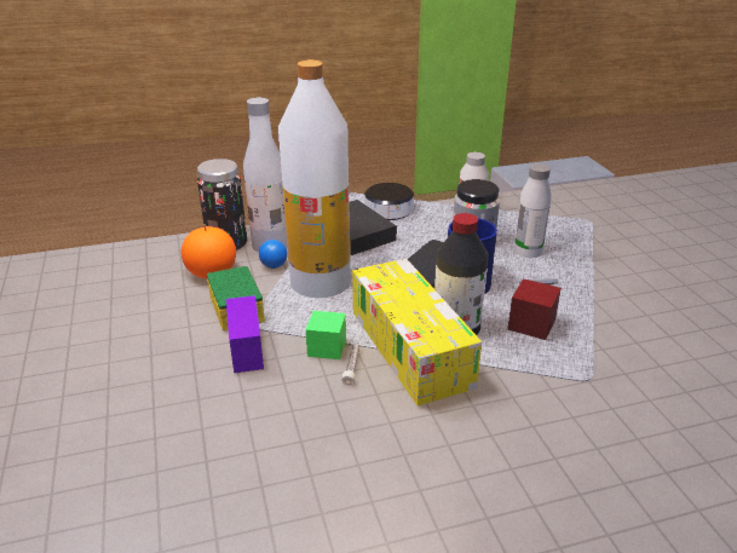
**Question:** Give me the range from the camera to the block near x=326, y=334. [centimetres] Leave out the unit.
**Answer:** 83.9

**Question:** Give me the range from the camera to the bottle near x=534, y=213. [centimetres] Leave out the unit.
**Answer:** 102.8

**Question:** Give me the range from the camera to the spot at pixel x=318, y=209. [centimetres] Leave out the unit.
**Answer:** 90.3

